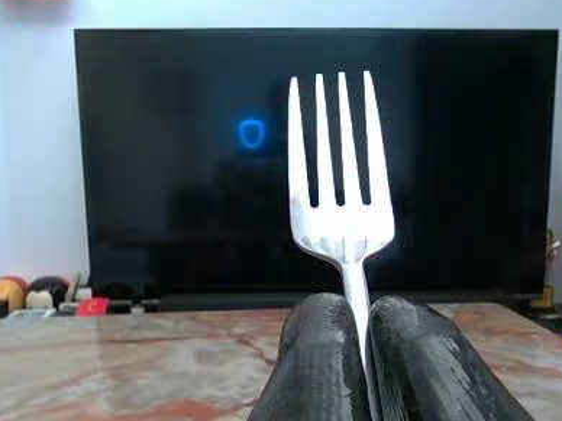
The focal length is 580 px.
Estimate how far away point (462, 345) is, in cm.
7.8
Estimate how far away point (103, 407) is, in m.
0.508
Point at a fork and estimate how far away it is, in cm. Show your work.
Position in the image: (344, 235)
Opposite edges: (292, 223), (391, 210)
Span in the image = √((391 − 292)² + (223 − 210)²) = 100 px
True span ≈ 2.3 cm
Depth = focal length × true span / span in the image = 580 × 2.3 / 100 = 13.3 cm
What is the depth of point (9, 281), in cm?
144.5
